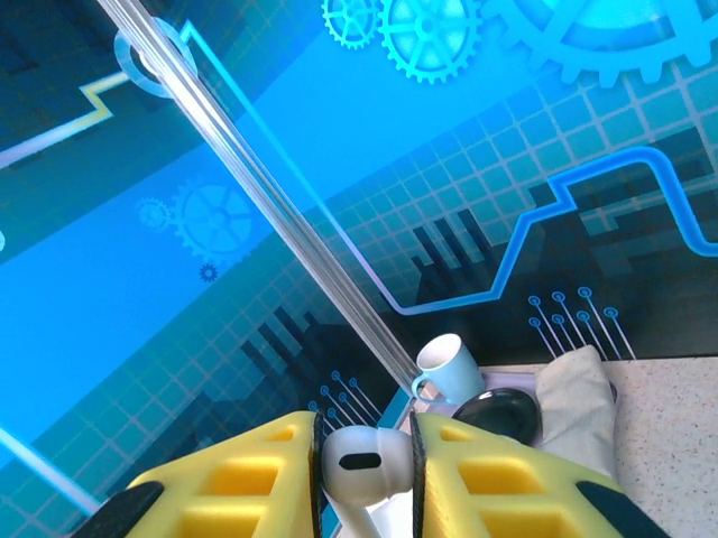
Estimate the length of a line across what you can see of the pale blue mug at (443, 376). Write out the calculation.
True span: about 11.1 cm
Endpoints: (425, 346), (460, 405)
Span in the image = sqrt((460 - 425)^2 + (405 - 346)^2) = 69 px
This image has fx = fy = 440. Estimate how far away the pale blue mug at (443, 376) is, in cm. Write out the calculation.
Distance from the camera = focal length * true span / span in the image = 440 * 11.1 / 69 = 70.8 cm
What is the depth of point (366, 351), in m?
0.89
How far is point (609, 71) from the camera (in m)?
0.43
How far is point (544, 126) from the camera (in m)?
0.49
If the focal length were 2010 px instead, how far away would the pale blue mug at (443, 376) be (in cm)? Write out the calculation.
Distance from the camera = focal length * true span / span in the image = 2010 * 11.1 / 69 = 323.3 cm
